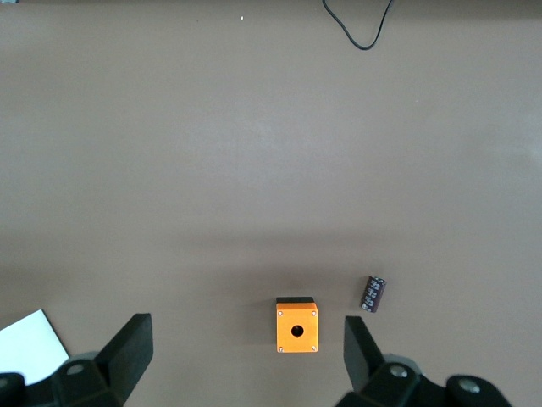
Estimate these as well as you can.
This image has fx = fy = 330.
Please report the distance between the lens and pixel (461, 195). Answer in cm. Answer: 61.8
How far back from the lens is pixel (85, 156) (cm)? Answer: 60.6
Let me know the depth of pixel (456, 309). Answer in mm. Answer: 636
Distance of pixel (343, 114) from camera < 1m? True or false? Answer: True
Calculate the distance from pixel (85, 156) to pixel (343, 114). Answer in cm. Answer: 48.6
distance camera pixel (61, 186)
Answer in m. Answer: 0.610
